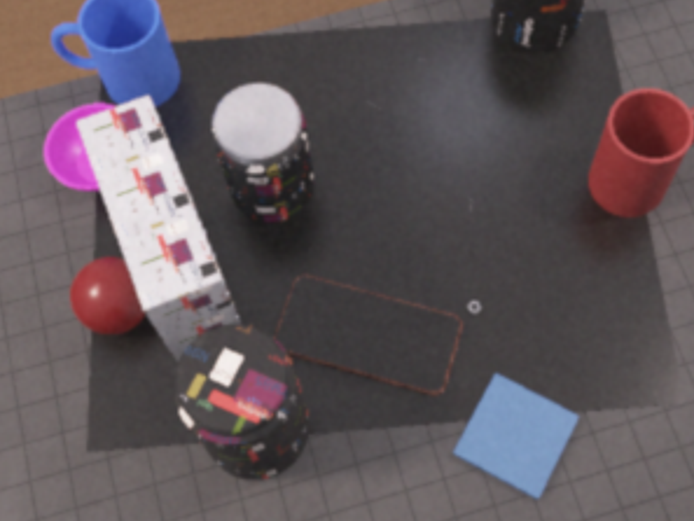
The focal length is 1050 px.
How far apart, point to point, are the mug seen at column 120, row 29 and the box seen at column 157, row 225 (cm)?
About 34.8 centimetres.
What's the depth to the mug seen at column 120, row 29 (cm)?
About 102.1 centimetres.
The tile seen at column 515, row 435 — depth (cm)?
About 87.6 centimetres.
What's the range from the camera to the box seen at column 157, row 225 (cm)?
About 74.8 centimetres.
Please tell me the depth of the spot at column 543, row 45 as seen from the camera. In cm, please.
About 101.9 centimetres.
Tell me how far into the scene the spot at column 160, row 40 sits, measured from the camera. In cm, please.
About 96.6 centimetres.
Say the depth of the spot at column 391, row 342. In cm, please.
About 91.3 centimetres.
